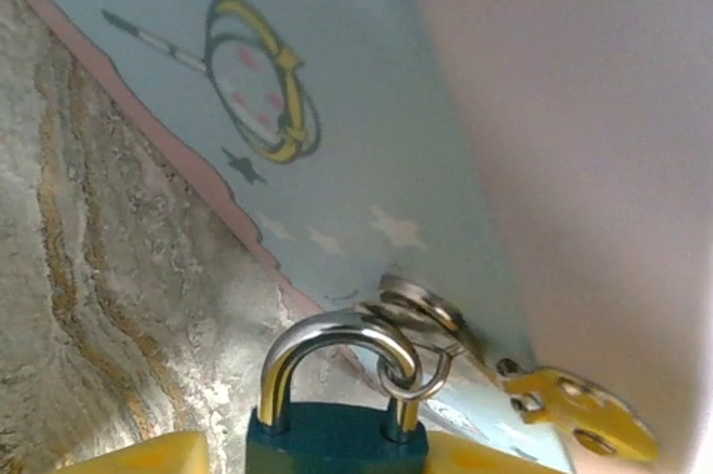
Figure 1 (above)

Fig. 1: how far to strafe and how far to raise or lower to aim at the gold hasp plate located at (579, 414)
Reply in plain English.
Move 0.035 m to the right and 0.021 m up to align with the gold hasp plate located at (579, 414).
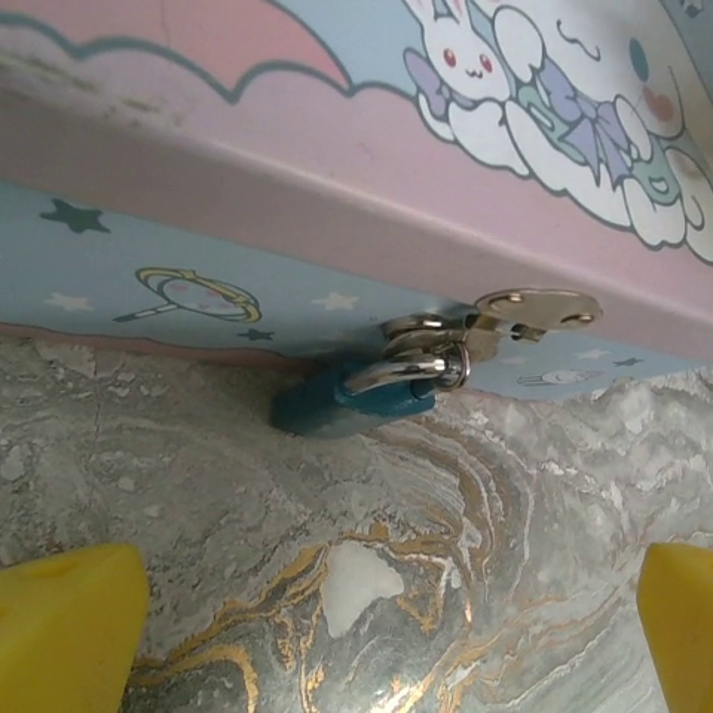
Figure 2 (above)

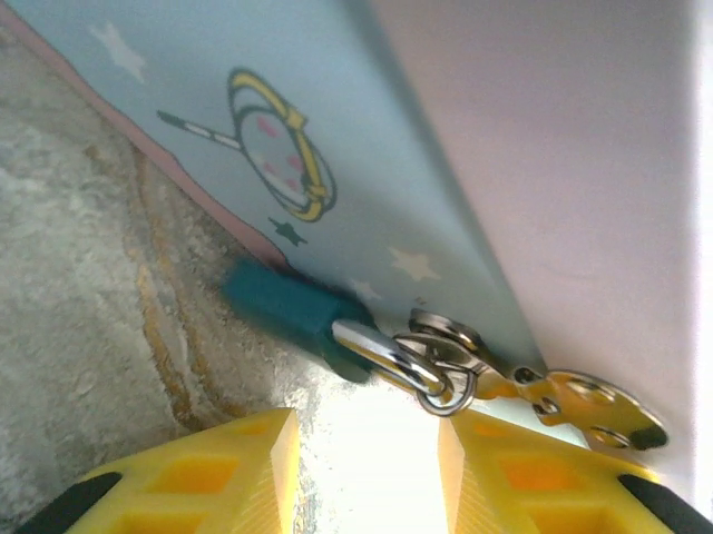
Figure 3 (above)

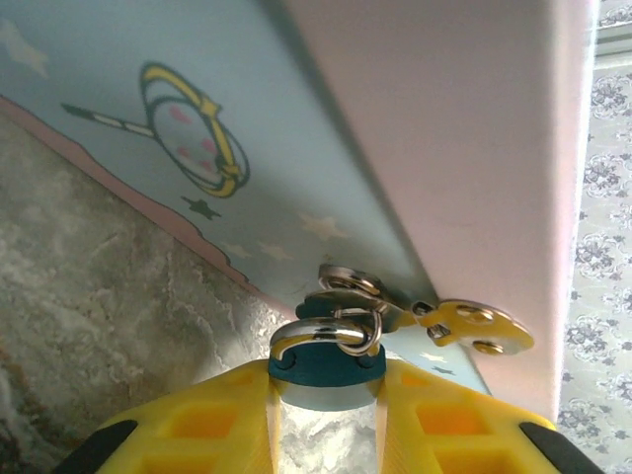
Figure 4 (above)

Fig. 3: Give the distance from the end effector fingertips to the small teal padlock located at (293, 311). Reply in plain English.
My estimate: 0.034 m.
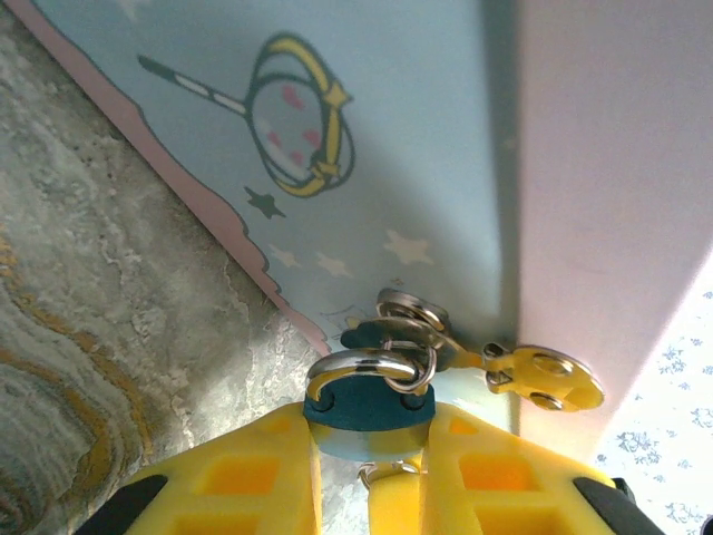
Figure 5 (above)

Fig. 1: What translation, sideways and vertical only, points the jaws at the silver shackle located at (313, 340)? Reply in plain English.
I'd say 0.001 m to the right and 0.025 m up.
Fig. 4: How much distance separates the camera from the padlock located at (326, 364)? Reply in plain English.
Maybe 0.084 m.
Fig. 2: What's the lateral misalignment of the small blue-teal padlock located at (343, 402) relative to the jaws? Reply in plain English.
0.009 m to the left or so.
